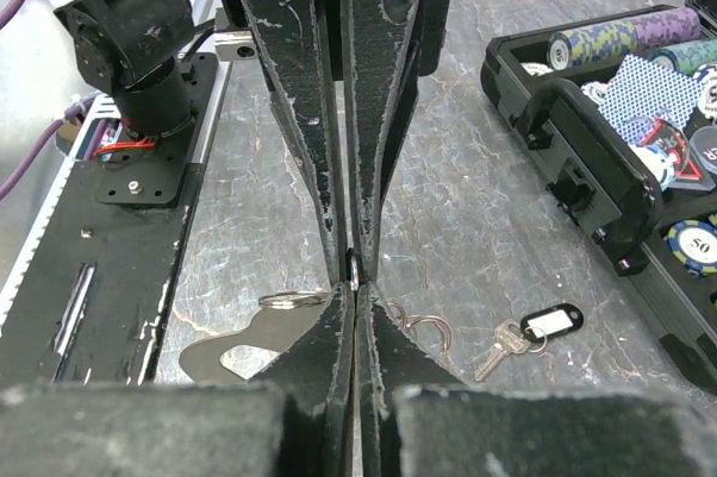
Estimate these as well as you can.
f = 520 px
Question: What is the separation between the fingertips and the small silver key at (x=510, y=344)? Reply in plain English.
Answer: Distance from the fingertips to the small silver key at (x=510, y=344): 24.2 cm.

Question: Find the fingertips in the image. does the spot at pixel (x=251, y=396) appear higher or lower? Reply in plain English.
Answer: In the image, the spot at pixel (x=251, y=396) appears lower than the fingertips.

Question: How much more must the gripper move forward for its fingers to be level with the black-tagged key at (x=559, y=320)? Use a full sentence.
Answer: To be level with the black-tagged key at (x=559, y=320), the gripper must still advance 10.1 cm.

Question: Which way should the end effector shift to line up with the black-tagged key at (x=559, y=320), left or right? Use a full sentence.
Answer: Horizontally, the black-tagged key at (x=559, y=320) is offset from the gripper to the right.

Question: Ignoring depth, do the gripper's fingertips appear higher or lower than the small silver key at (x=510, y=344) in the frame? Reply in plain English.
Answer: In the frame, the gripper's fingertips appear higher than the small silver key at (x=510, y=344).

